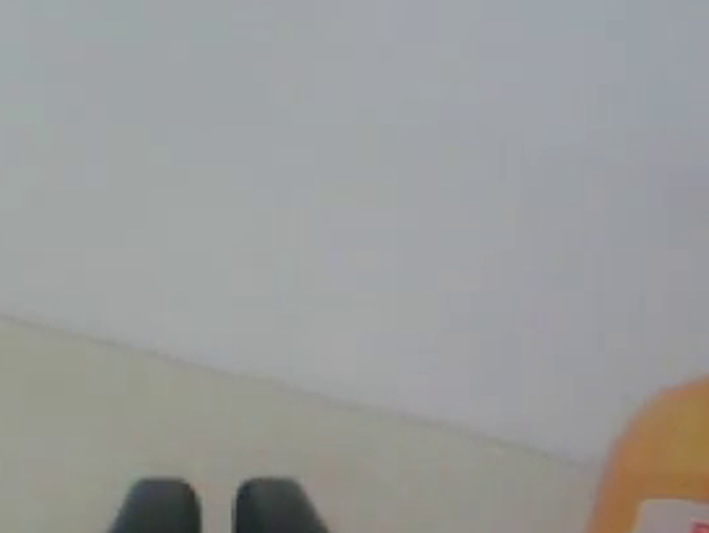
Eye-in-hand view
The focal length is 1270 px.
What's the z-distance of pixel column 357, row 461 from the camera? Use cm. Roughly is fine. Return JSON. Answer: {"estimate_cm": 67}
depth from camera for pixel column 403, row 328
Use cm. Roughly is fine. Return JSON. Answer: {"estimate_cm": 71}
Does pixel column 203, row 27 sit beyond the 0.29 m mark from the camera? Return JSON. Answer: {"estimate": true}
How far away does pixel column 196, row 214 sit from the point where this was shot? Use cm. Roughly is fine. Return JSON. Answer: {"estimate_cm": 70}
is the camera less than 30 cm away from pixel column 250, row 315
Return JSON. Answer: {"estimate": false}
